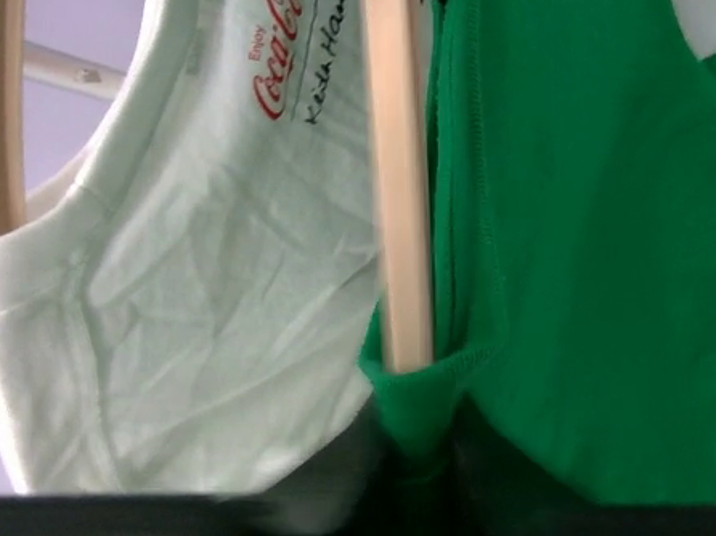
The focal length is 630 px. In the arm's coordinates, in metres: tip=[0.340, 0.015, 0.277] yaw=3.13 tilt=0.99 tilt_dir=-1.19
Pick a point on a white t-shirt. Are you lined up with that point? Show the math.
White t-shirt: at (169, 323)
Spot straight below the gripper: (654, 335)
Error right in the picture ≈ -0.131 m
Error up in the picture ≈ 0.011 m
Picture right, in the arm's axes = (cos(yaw), sin(yaw)) = (cos(3.13), sin(3.13)) = (-1.000, 0.012)
Picture up, in the arm's axes = (-sin(yaw), cos(yaw)) = (-0.012, -1.000)
Move = error right × picture right + error up × picture up = -0.131 × (-1.000, 0.012) + 0.011 × (-0.012, -1.000) = (0.131, -0.013) m
Goal = tip + move = (0.340, 0.015) + (0.131, -0.013) = (0.471, 0.002) m
Distance to move = √(0.131² + (-0.013)²) = 0.132 m
Lined up (within 0.02 m)? 0.132 ≥ 0.02, so no
